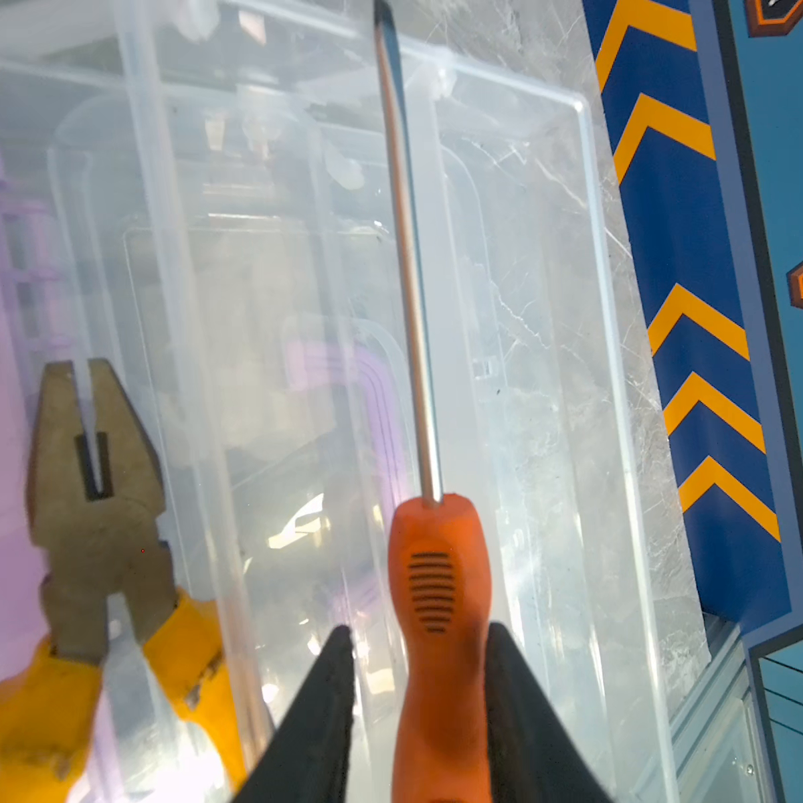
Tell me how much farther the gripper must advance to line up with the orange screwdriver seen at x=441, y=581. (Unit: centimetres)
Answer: Approximately 0.6 cm
